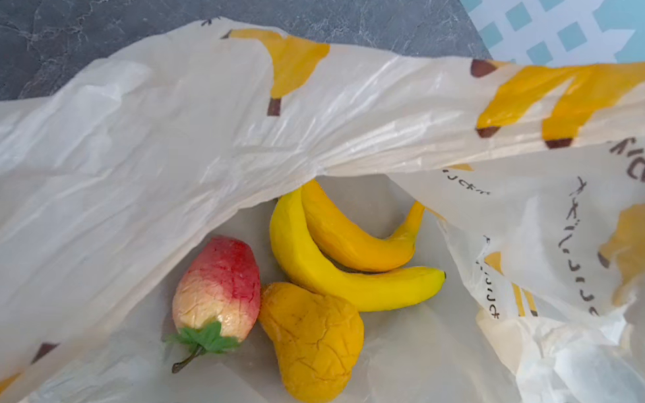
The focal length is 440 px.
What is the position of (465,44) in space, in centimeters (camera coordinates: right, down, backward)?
(19.7, -19.9, -57.6)

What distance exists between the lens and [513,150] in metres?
0.119

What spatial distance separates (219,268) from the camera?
11.11 inches

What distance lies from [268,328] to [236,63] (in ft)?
0.657

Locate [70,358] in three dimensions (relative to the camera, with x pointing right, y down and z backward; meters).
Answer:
(-0.057, 0.034, -0.110)

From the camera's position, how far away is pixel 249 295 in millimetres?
289

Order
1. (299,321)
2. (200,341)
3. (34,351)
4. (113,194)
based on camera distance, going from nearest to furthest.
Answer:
(34,351), (113,194), (200,341), (299,321)

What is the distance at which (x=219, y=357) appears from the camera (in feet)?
1.009

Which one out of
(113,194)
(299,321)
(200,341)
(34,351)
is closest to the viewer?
(34,351)

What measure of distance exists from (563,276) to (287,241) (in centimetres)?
20.4

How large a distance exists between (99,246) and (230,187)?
36 millimetres

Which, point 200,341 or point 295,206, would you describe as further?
point 295,206

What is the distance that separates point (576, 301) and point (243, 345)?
231 millimetres

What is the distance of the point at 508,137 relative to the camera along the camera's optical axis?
4.66 inches

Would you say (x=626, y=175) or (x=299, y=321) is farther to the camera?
(x=299, y=321)

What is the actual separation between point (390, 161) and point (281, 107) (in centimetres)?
3.7

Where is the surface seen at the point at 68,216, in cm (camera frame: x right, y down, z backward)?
(-6.7, 0.3, -12.7)

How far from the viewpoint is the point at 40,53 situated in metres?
0.297

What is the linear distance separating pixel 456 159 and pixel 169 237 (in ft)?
0.270

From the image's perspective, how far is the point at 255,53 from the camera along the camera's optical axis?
0.517 ft

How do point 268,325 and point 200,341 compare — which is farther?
point 268,325

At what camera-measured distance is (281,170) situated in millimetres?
132

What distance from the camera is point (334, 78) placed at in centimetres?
13.8
